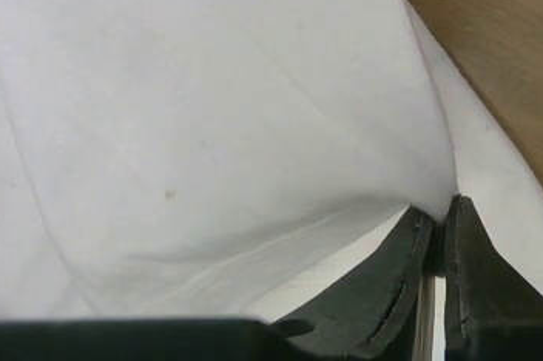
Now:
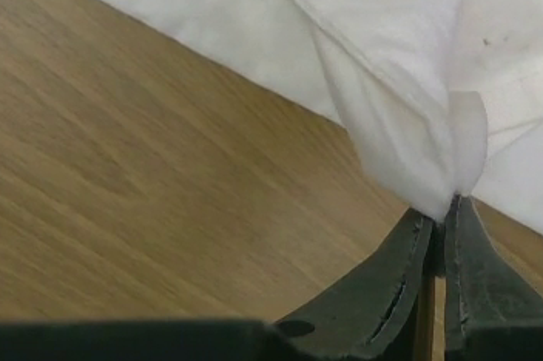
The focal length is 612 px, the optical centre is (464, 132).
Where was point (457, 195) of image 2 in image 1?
on the gripper
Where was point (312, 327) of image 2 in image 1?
on the gripper
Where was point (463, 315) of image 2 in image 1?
on the gripper
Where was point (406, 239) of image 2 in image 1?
on the gripper
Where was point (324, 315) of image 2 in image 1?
on the gripper
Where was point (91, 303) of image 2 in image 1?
out of view
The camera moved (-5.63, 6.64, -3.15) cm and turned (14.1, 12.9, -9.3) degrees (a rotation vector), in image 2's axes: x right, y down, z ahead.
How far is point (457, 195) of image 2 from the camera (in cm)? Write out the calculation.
Match in image 1: it moves with the camera, so can't triangulate
Depth by eye ~ 14.6 cm
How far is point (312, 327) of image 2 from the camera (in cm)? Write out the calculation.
Match in image 1: it moves with the camera, so can't triangulate
Depth by eye ~ 7.2 cm
